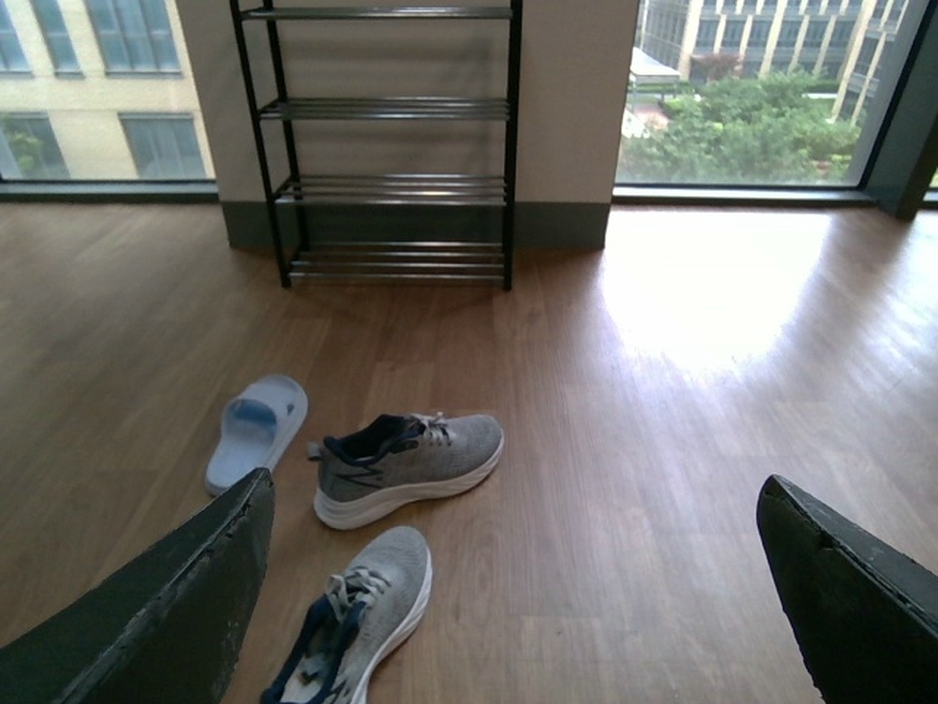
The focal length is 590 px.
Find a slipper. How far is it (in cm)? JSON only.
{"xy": [261, 418], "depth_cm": 80.0}
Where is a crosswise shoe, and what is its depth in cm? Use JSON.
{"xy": [402, 461], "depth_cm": 69.9}
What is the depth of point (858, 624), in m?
0.076
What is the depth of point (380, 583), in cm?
56.8
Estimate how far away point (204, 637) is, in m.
0.077
